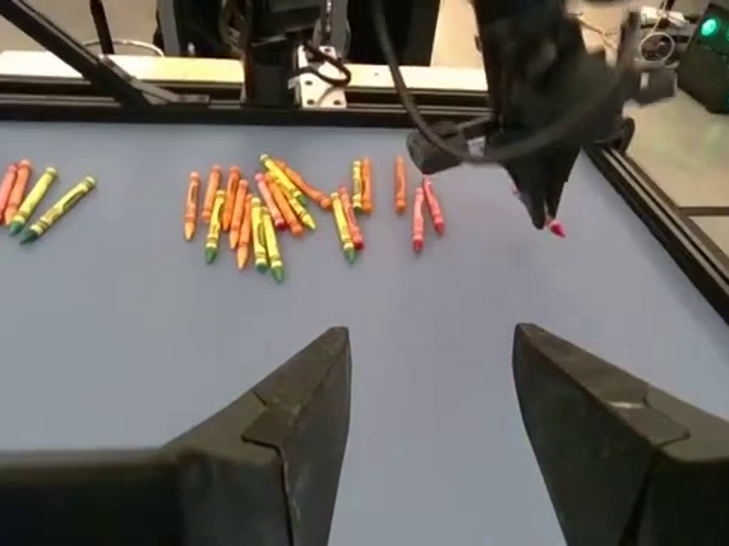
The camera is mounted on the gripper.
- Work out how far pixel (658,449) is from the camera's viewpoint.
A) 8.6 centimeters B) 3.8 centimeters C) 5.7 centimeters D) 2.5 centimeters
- C) 5.7 centimeters
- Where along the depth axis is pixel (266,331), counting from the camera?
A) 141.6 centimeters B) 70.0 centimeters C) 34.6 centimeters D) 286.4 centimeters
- C) 34.6 centimeters
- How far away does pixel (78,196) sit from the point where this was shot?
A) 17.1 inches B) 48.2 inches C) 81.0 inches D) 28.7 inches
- A) 17.1 inches
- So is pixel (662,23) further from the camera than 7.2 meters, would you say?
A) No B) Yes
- A) No
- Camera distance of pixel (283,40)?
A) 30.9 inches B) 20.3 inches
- B) 20.3 inches
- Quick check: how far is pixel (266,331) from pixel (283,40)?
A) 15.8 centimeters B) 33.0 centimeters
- B) 33.0 centimeters
